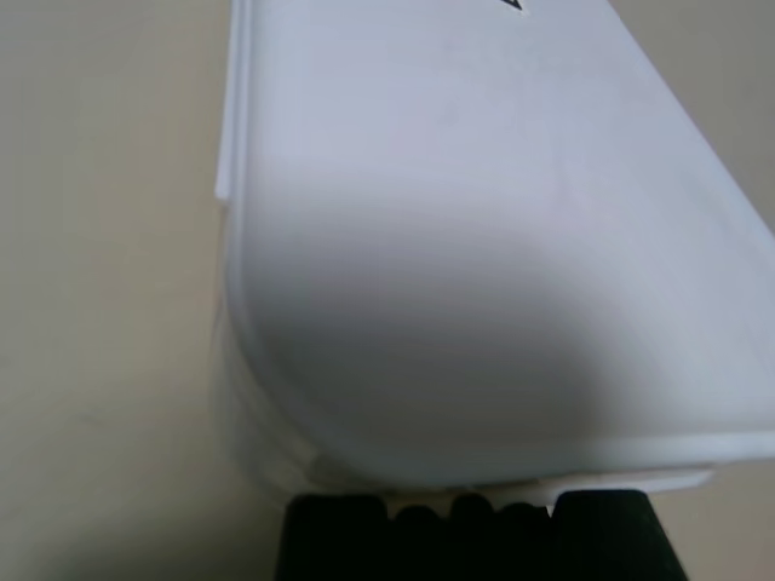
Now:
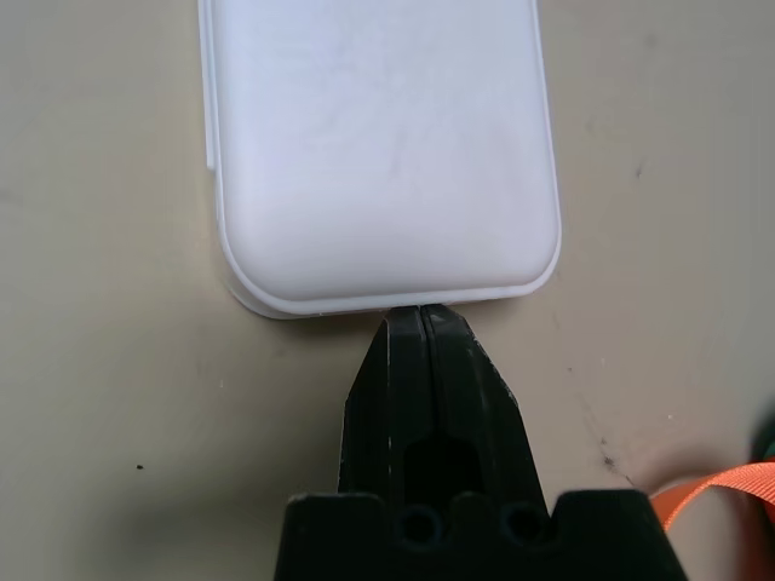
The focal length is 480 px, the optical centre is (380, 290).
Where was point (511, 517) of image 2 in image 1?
on the gripper
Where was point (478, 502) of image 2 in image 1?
on the gripper
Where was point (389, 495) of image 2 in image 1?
on the gripper
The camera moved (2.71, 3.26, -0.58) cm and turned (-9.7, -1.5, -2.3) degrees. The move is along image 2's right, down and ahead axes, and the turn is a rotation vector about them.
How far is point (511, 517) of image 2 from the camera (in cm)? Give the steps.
Same point in image 1: it moves with the camera, so can't triangulate
Estimated depth ≈ 6.1 cm
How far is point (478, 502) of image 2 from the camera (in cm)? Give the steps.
Same point in image 1: it moves with the camera, so can't triangulate
Estimated depth ≈ 6.0 cm
